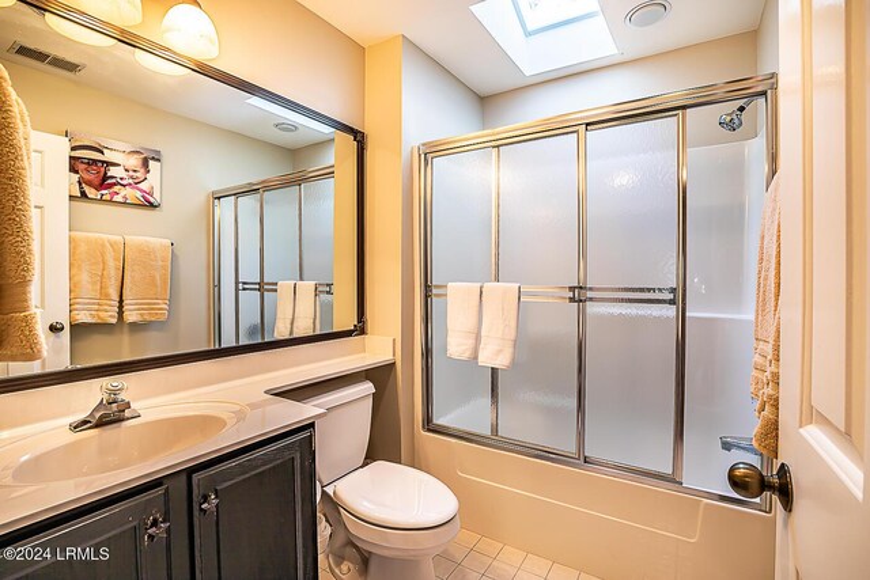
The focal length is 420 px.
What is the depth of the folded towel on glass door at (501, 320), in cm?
191.6
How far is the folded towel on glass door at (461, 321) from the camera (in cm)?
202.5
